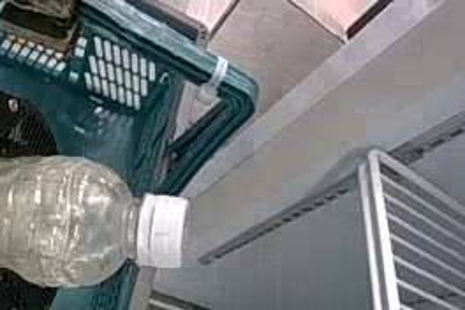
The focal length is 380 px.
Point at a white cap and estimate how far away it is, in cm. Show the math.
Position in the image: (164, 231)
Opposite edges: (157, 267), (165, 195)
Size in pixels = sqrt((165 - 157)^2 + (267 - 195)^2) = 72 px
Real size: about 2.8 cm
Depth = focal length * real size / size in pixels = 380 * 2.8 / 72 = 14.8 cm
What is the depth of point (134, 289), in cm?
23.6
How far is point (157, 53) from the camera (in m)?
0.160
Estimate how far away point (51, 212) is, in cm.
13.9
